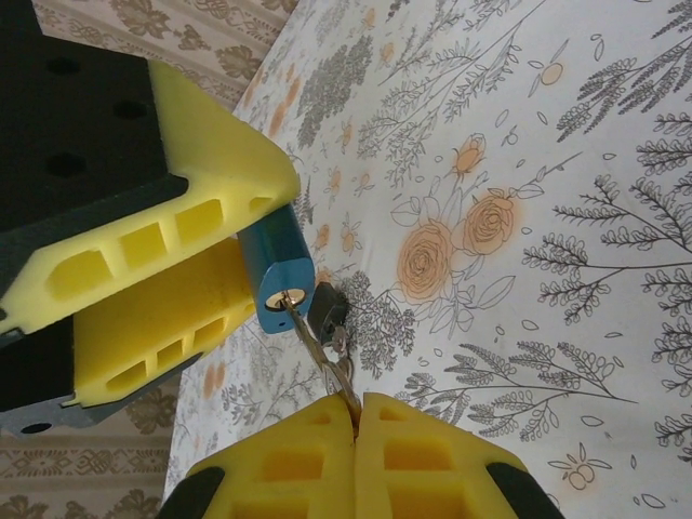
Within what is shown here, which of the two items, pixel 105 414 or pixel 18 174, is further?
pixel 105 414

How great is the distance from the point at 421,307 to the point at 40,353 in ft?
0.502

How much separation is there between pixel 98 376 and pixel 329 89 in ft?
1.049

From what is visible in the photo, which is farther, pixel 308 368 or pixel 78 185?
pixel 308 368

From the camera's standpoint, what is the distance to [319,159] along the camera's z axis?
1.147 ft

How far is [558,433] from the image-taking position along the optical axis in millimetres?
137

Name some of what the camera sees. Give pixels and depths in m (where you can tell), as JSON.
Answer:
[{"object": "padlock", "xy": [273, 265], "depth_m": 0.094}, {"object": "key", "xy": [324, 363]}, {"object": "brass keyhole", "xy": [279, 297], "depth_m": 0.107}]

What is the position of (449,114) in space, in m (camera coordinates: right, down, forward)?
(0.052, -0.076, 0.220)

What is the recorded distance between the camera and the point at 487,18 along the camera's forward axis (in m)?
0.211

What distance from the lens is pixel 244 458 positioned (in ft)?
0.218

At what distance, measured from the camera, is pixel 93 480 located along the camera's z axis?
1.890ft

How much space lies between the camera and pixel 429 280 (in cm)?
20.6

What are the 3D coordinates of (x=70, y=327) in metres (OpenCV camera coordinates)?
(-0.069, 0.017, 0.103)

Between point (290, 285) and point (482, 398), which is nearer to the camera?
point (290, 285)

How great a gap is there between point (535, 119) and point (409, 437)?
0.148m

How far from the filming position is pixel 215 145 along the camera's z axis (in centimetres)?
8.4

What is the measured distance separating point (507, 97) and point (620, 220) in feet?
0.266

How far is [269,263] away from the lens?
0.094m
